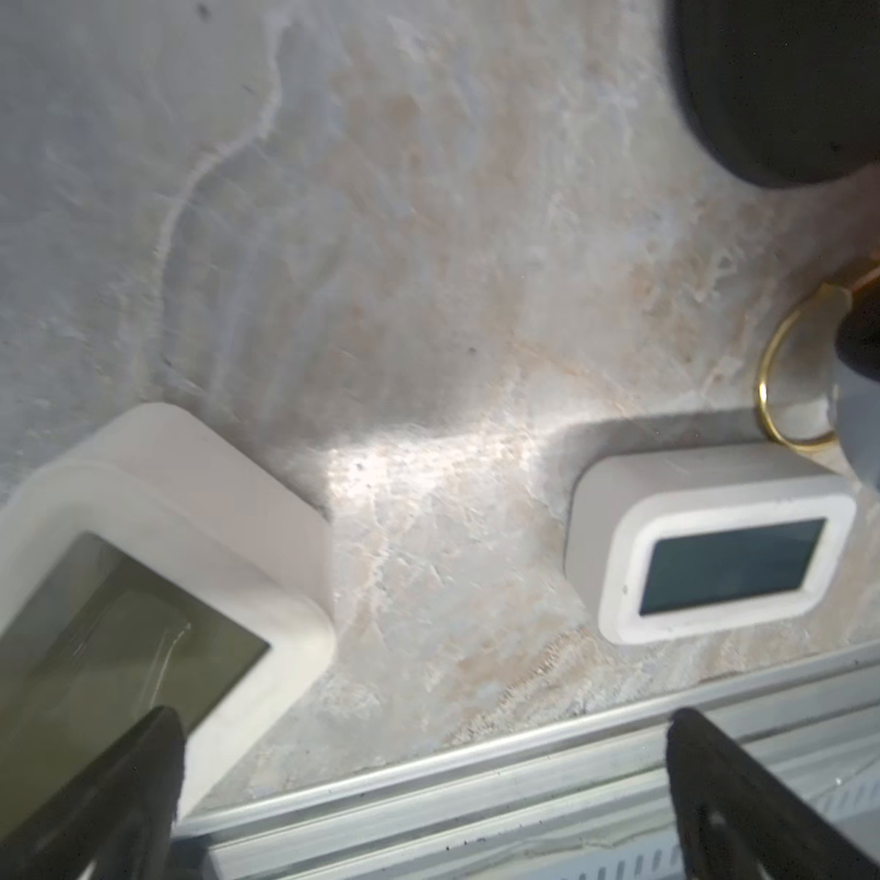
The real-world length of the white digital alarm clock at pixel x=706, y=536 comes to approximately 9.3 cm.
The depth of the white digital alarm clock at pixel x=706, y=536 is 15.0 cm.
